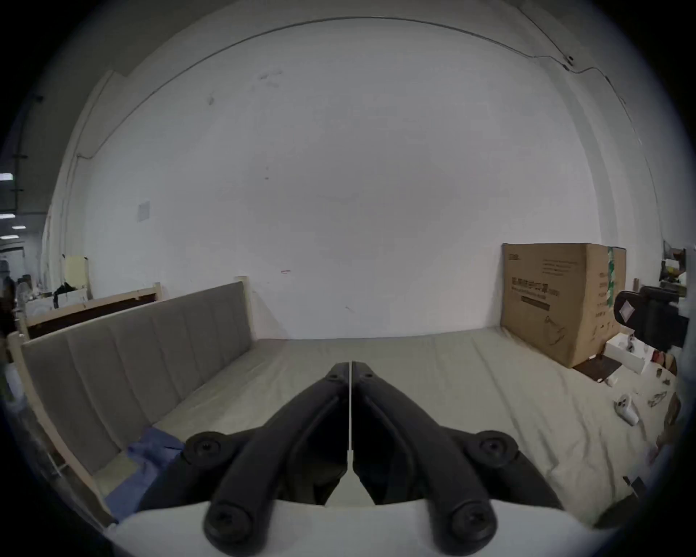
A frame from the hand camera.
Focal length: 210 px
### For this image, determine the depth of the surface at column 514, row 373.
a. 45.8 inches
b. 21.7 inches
b

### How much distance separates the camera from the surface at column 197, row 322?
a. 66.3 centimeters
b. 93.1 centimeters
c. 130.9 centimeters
a

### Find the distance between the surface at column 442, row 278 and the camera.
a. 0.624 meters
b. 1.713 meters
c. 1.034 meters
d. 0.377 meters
c

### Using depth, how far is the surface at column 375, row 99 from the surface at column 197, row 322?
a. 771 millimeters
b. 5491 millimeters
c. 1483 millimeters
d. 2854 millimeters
c

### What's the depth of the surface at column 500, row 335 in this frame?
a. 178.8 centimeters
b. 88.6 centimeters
b

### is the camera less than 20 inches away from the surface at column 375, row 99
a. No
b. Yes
a

